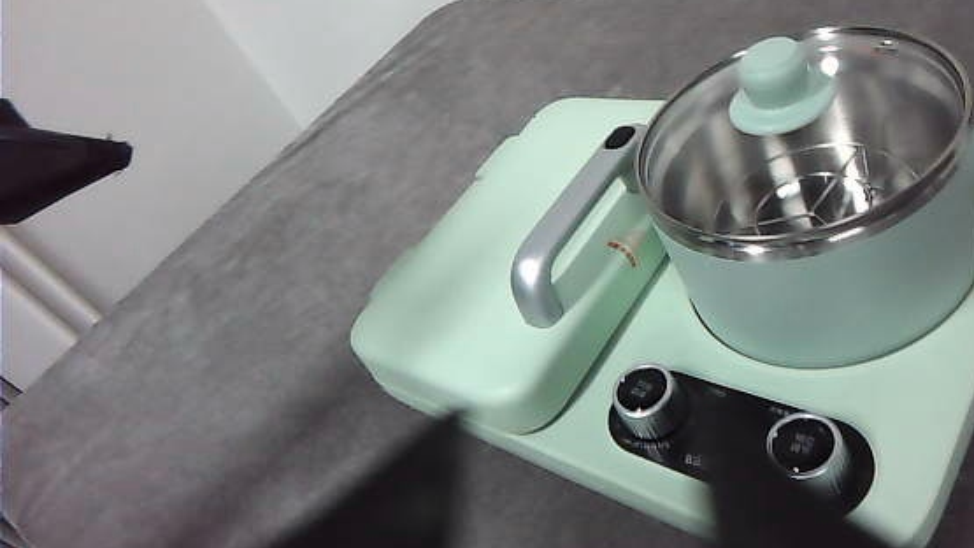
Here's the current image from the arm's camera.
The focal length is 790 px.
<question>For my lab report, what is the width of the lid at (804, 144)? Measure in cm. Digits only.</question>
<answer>9.7</answer>
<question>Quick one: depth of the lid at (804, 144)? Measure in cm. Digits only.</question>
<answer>38.2</answer>
